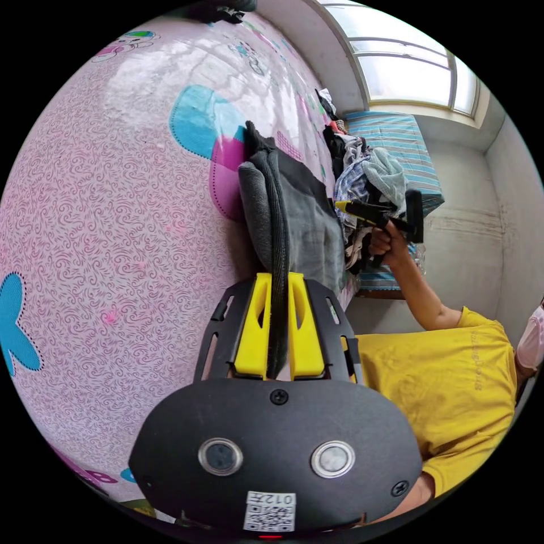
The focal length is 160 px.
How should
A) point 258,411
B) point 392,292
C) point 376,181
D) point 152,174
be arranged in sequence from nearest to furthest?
point 258,411, point 152,174, point 376,181, point 392,292

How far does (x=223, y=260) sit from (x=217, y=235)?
35mm

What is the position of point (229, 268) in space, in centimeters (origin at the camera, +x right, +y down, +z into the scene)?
(-6.3, -1.2, 22.0)

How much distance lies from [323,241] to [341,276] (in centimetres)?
29.9

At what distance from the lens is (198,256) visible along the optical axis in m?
0.18

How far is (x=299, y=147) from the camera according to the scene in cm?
39.4

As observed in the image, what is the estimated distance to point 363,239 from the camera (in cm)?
113.0

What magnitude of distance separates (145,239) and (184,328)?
106 mm

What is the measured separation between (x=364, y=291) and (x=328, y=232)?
1.68 m

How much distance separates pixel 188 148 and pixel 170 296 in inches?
7.19

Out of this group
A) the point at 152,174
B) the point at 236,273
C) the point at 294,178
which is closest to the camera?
the point at 152,174

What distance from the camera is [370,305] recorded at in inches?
87.89

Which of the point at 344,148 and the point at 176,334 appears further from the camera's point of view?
the point at 344,148

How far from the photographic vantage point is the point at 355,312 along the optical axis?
2357mm

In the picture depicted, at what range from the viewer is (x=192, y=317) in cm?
17.3

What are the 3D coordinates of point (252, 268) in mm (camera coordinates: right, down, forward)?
(-35, -13, 257)

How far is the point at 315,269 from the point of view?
1.286 feet

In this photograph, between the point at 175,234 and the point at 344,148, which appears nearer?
the point at 175,234

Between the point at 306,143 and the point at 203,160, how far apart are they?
1.638 ft

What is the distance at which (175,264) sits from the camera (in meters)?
0.15

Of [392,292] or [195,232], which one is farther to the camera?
[392,292]

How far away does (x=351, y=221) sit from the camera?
88.9 cm

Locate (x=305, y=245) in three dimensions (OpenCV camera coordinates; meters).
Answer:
(0.070, -0.071, 0.347)
